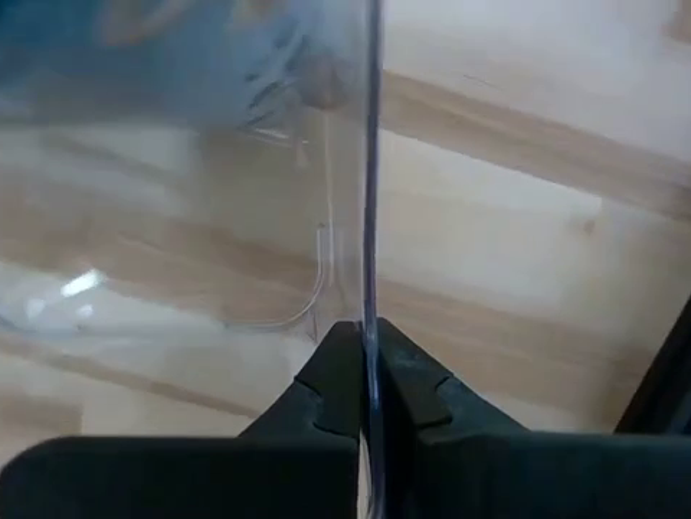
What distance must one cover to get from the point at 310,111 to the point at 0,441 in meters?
0.206

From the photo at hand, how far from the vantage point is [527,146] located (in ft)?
0.585

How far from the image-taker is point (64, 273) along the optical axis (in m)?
0.182

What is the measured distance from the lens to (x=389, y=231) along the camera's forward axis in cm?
18.5

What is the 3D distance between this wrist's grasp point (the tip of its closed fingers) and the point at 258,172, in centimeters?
9.0

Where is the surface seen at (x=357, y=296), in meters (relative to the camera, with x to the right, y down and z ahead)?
(0.005, 0.015, 0.193)

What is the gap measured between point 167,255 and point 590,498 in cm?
17.2

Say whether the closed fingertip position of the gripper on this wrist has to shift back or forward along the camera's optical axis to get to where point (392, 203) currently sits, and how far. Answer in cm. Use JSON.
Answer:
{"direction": "forward", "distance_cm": 7.2}

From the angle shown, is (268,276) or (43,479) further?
(268,276)

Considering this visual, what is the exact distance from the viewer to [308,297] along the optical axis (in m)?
0.192

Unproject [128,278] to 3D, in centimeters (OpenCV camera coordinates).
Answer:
(-8.8, 0.8, 18.4)

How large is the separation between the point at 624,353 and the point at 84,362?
233mm

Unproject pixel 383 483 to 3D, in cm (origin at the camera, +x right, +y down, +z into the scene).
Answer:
(0.6, 3.8, 8.0)

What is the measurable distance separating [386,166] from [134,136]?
3.71 inches

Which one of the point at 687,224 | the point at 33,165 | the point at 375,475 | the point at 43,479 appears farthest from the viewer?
the point at 687,224

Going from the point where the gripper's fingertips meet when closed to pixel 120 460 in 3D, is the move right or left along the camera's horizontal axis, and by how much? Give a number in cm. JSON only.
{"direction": "left", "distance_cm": 1.9}

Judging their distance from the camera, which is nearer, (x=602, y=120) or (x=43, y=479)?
(x=43, y=479)

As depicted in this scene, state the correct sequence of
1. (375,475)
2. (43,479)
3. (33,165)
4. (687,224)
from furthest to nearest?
(687,224) → (33,165) → (375,475) → (43,479)

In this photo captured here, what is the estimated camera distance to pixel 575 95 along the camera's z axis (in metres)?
0.174

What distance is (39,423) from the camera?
0.666 feet

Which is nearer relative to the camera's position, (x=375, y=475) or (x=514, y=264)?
(x=375, y=475)

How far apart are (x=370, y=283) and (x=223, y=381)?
0.254 ft

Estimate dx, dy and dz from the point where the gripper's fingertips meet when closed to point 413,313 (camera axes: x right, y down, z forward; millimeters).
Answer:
(26, 3, 87)

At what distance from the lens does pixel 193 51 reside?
0.526 ft

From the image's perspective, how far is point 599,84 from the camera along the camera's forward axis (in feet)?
0.568

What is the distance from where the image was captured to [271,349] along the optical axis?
198 millimetres
